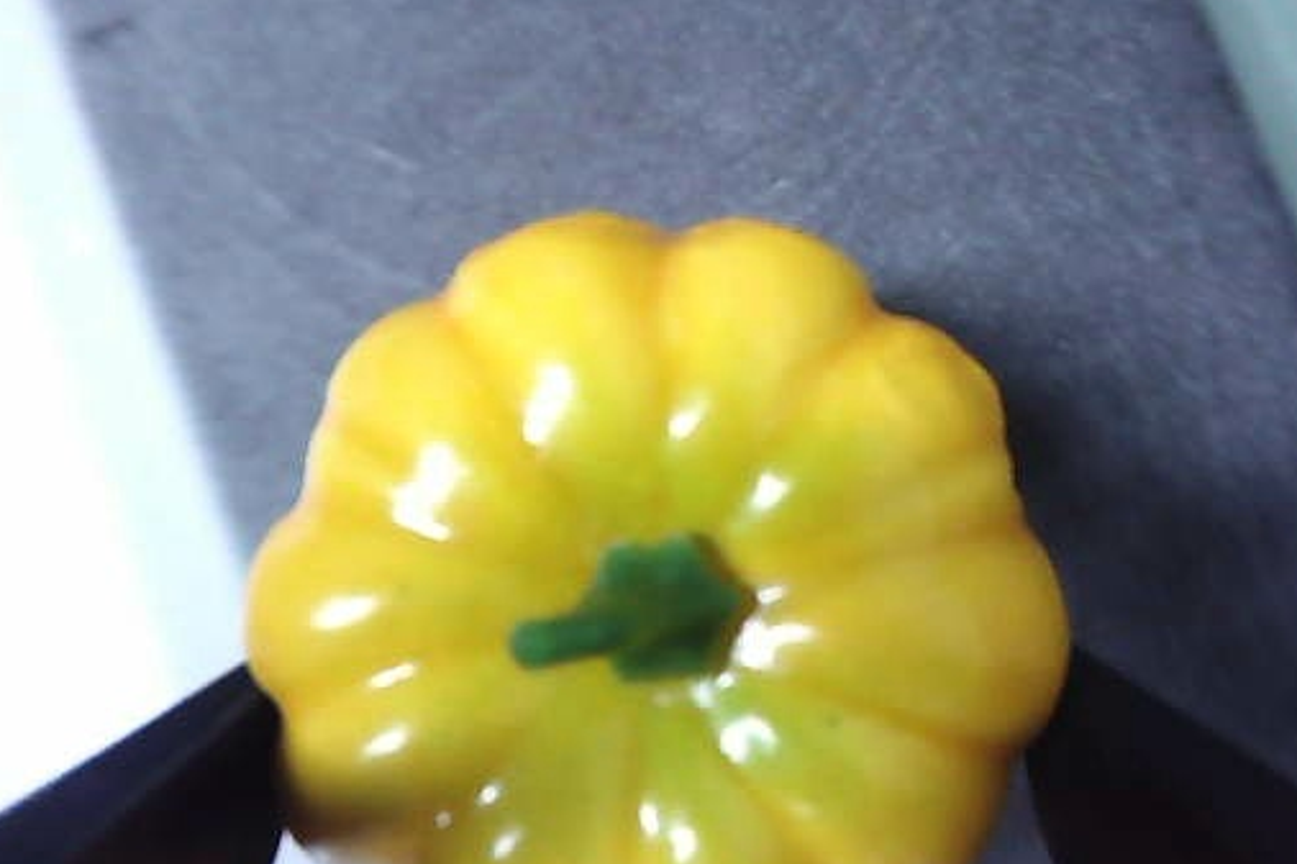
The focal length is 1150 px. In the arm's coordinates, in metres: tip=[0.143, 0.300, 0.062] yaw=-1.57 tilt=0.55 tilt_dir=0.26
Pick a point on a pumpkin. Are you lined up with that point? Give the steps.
Pumpkin: at (654, 603)
Going straight down, the gripper lands at: (667, 673)
Offset right in the picture ≈ 0.004 m
Offset up in the picture ≈ 0.008 m
Picture right, in the arm's axes = (cos(yaw), sin(yaw)) = (cos(-1.57), sin(-1.57)) = (0.001, -1.000)
Picture up, in the arm's axes = (-sin(yaw), cos(yaw)) = (1.000, 0.001)
Move = offset right * picture right + offset up * picture up = 0.004 * (0.001, -1.000) + 0.008 * (1.000, 0.001) = (0.008, -0.004) m
New position = tip + move = (0.143, 0.300) + (0.008, -0.004) = (0.151, 0.296) m
Distance to move = sqrt(0.008^2 + (-0.004)^2) = 0.009 m
Lined up (within 0.02 m)? 0.009 < 0.02, so yes
